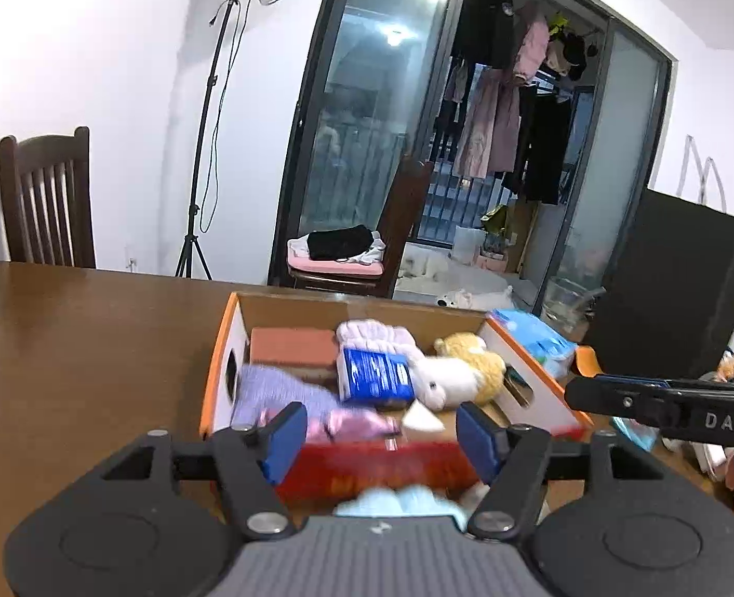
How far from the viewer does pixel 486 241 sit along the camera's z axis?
3803 mm

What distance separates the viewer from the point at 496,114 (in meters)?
2.87

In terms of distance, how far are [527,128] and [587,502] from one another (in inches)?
139.60

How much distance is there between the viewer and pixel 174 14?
113.9 centimetres

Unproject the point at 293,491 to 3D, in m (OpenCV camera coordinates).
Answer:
(-0.054, 0.137, 0.251)

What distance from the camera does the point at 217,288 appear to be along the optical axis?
22.73 inches

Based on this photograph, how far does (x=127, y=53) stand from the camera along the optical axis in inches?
35.81

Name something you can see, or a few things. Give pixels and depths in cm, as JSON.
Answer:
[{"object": "wooden table", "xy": [73, 331], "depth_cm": 38.2}]

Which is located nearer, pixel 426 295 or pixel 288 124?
pixel 288 124

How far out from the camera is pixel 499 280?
3337 mm

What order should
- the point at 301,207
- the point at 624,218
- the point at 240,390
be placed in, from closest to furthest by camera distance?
the point at 240,390
the point at 301,207
the point at 624,218

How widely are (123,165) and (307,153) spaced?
0.90 metres

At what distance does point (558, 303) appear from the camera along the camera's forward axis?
0.63 metres

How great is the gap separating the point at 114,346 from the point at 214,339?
12.9 cm

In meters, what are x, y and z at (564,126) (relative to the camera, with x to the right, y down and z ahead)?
(1.764, -1.580, 2.934)

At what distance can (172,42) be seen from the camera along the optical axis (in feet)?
4.06

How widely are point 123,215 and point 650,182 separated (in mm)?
3062

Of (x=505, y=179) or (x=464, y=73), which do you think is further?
(x=505, y=179)
